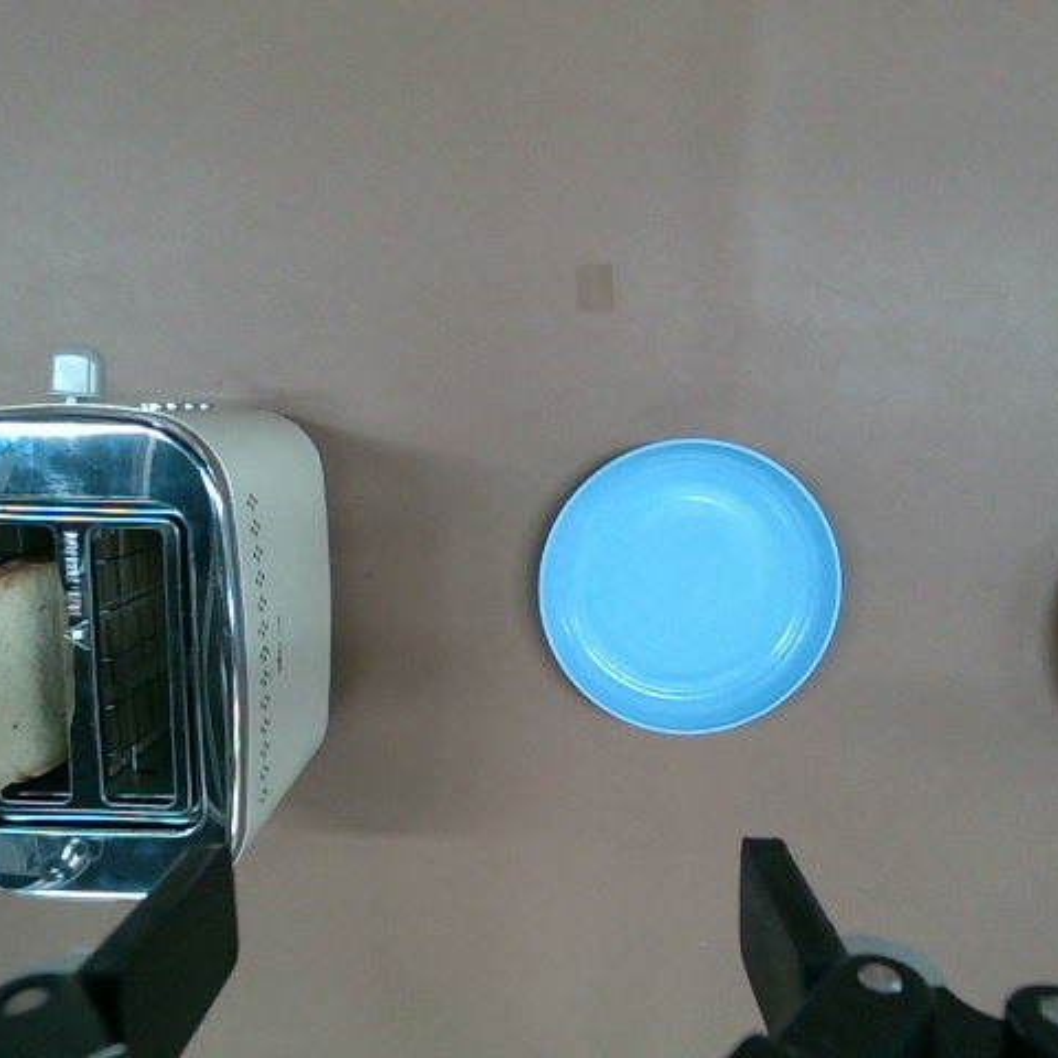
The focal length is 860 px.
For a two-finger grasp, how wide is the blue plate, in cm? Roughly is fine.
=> 20 centimeters.
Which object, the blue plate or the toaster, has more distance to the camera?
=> The blue plate.
